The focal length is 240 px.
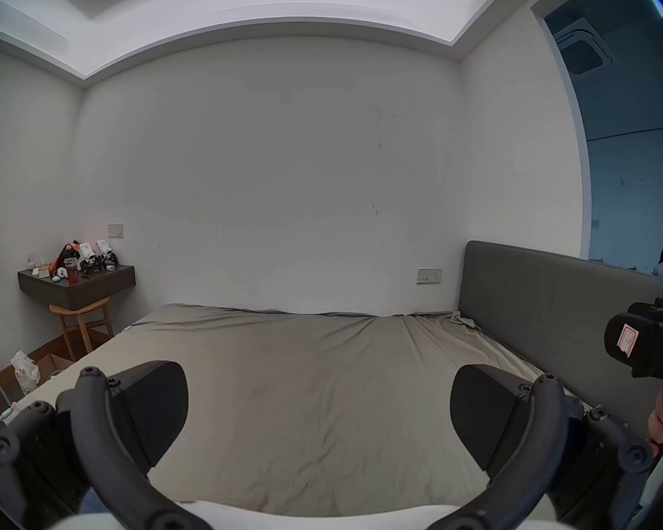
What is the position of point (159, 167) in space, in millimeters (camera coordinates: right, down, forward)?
(-1137, -634, 1202)

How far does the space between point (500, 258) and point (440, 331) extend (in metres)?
0.526

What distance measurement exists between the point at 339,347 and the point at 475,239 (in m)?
1.145

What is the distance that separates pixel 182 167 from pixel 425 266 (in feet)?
5.502

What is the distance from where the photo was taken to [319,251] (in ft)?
4.503

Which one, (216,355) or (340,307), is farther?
(340,307)

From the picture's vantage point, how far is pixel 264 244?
1.347 metres

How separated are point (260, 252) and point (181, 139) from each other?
936mm

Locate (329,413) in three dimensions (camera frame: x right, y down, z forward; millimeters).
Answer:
(-4, 464, 648)

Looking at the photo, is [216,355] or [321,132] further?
[321,132]

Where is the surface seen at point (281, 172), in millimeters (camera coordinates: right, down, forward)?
(-288, -534, 1273)

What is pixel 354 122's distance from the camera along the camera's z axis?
4.071 feet

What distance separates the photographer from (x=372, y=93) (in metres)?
1.209

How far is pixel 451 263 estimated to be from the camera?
1434 millimetres

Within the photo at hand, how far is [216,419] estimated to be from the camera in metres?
0.553

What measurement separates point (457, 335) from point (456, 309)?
38.9cm

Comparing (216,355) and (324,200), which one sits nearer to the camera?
(216,355)

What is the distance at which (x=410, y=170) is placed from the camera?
51.75 inches

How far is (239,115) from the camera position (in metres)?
1.184

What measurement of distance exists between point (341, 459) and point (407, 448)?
0.182 meters

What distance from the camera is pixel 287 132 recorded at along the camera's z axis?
1.229m
